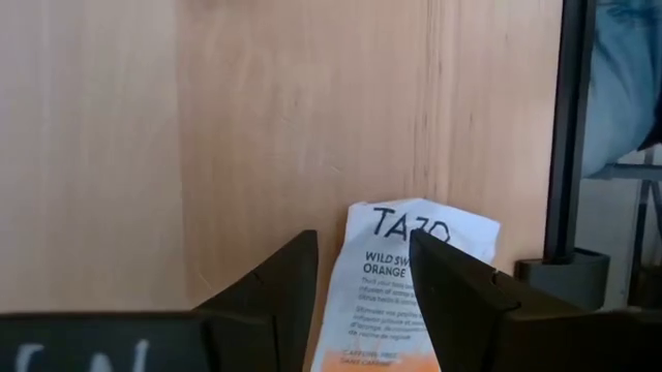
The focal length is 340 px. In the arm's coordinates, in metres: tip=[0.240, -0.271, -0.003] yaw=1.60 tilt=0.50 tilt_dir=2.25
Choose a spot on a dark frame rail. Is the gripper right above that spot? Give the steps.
Dark frame rail: at (568, 134)
Going straight down, the gripper lands at: (364, 247)
Error right in the image ≈ 0.092 m
Error up in the image ≈ 0.039 m
Image right, in the arm's axes = (cos(yaw), sin(yaw)) = (cos(1.60), sin(1.60)) = (-0.029, 1.000)
Image up, in the arm's axes = (-sin(yaw), cos(yaw)) = (-1.000, -0.029)
Move = error right · image right + error up · image up = 0.092 · (-0.029, 1.000) + 0.039 · (-1.000, -0.029) = (-0.042, 0.091) m
Goal = tip + move = (0.240, -0.271) + (-0.042, 0.091) = (0.198, -0.180) m
Length of the move = √((-0.042)² + 0.091²) = 0.100 m
Lined up (within 0.02 m)? 0.100 ≥ 0.02, so no
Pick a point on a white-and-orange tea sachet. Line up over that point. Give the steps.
White-and-orange tea sachet: at (398, 279)
Going straight down, the gripper lands at: (364, 247)
Error right in the image ≈ 0.010 m
Error up in the image ≈ -0.010 m
Image right, in the arm's axes = (cos(yaw), sin(yaw)) = (cos(1.60), sin(1.60)) = (-0.029, 1.000)
Image up, in the arm's axes = (-sin(yaw), cos(yaw)) = (-1.000, -0.029)
Move = error right · image right + error up · image up = 0.010 · (-0.029, 1.000) + (-0.010) · (-1.000, -0.029) = (0.010, 0.010) m
Goal = tip + move = (0.240, -0.271) + (0.010, 0.010) = (0.250, -0.261) m
Length of the move = √(0.010² + 0.010²) = 0.014 m
Lined up to begin with (within 0.02 m)? 0.014 < 0.02, so yes
